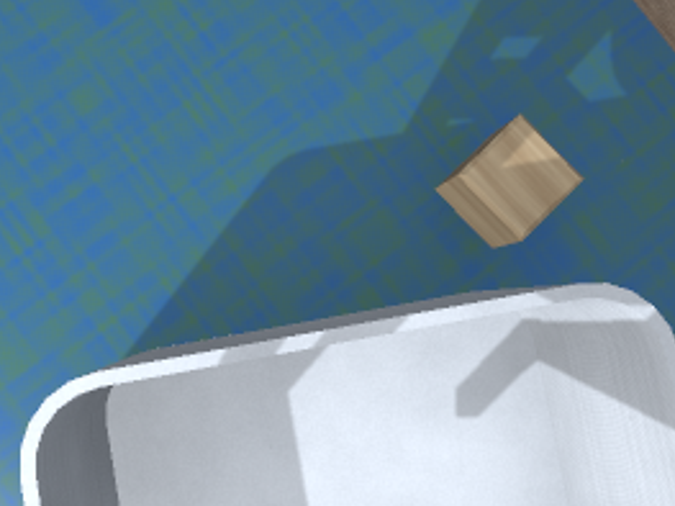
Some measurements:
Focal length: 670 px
In this picture, how far from the camera is the block seen at column 509, row 183? No need to be exact. Don't use digits.
seven inches
Please compute the straight-line distance between the bin seen at column 435, row 445 and pixel column 512, row 14. No need to be exact. Don't use digits.
five inches
Please compute the straight-line distance between the block seen at column 509, row 183 and pixel column 160, row 291. No need to be exact. Don't use digits.
four inches
Depth estimate for the bin seen at column 435, row 445, please. No need to be exact. Don't use digits.
eight inches
Report the depth value at pixel column 668, row 142. No need to be exact. Don't use digits.
eight inches
How far away from the viewer does pixel column 288, row 165 sit? No need to be exact. Don't use digits.
eight inches
